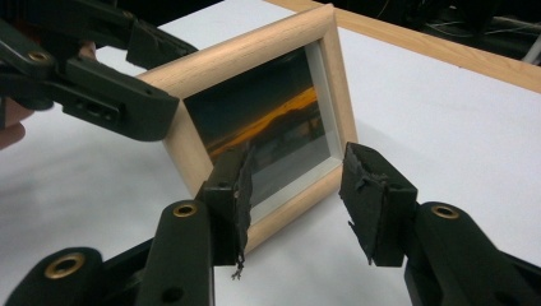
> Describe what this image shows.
Black robot gripper fingers are around a tilted picture frame holding a dark image with an orange streak, above a white surface.
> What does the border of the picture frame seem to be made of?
It seems to be made of light-coloured wood.
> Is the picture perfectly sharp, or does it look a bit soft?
It looks a bit soft and slightly grainy.
> Now find how far the spot at [445, 128] is from pixel [276, 54].
188 mm
> Depth reading at pixel [361, 230]?
87 mm
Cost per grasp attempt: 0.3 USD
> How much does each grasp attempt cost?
Each grasp attempt costs 0.3 USD.
> depth check: pixel [434, 107] beyond pixel [368, 239]?
Yes
> Which is closer to the camera if you compare pixel [482, 189] and the spot at [445, 128]?
Pixel [482, 189]
